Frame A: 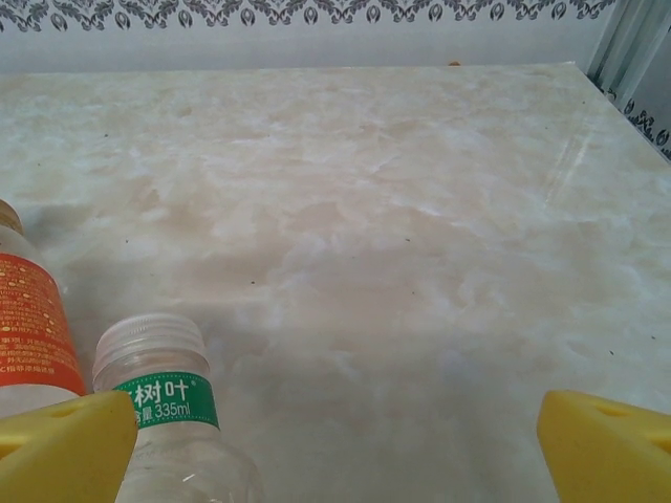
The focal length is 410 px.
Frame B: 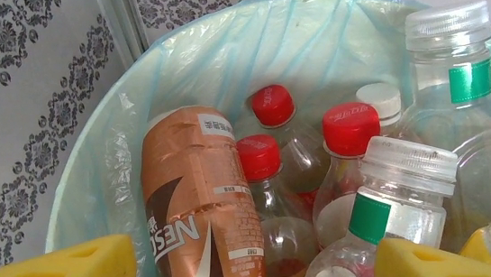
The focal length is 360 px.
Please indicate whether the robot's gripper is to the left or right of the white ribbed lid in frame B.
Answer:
Left
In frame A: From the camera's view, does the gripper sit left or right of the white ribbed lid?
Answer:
Right
